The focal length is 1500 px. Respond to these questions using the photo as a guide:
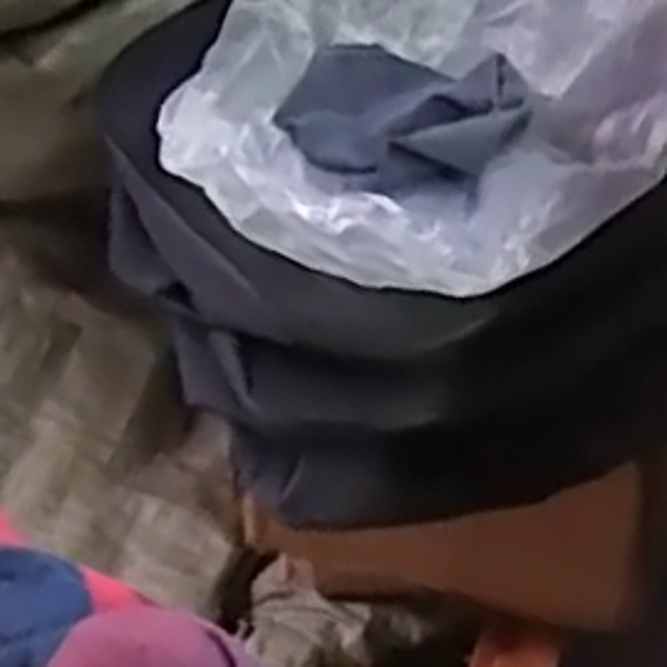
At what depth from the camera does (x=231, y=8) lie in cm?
106.6

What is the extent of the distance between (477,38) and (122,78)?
25.9 centimetres

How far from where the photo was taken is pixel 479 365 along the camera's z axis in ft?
3.07

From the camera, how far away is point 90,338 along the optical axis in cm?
142.2

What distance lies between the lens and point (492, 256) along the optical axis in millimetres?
915

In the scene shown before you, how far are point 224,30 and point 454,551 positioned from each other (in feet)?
1.37

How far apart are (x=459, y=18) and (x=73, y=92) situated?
0.35m

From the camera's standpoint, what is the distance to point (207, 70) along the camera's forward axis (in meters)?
1.04

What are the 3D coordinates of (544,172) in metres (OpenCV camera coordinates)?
(0.139, -0.107, 0.983)

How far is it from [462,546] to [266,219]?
0.32 metres

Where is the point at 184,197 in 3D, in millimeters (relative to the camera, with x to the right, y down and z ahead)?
(-98, -91, 1008)

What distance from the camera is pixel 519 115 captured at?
3.234ft

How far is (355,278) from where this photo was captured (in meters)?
0.94

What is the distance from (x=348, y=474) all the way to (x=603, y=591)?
0.25 meters

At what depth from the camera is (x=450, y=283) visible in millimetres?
892

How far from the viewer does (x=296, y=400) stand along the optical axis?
0.96m

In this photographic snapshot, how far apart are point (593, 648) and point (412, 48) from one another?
467 millimetres

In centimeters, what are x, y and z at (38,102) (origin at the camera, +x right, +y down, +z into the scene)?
(-24.9, -19.6, 128.7)
